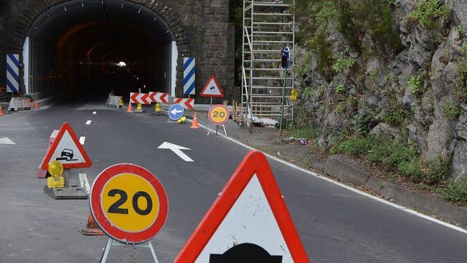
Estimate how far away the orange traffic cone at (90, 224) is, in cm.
900.8
